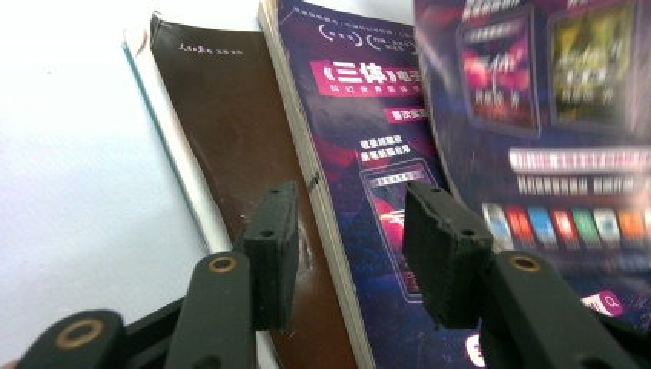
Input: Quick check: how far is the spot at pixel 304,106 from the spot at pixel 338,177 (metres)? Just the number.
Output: 0.038
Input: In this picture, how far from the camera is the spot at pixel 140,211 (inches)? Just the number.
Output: 4.7
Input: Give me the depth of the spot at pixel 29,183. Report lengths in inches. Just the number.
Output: 4.4
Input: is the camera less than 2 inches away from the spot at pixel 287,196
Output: no
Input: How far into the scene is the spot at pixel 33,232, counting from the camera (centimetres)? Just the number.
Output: 10.4
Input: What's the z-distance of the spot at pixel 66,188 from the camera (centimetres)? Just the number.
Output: 11.5
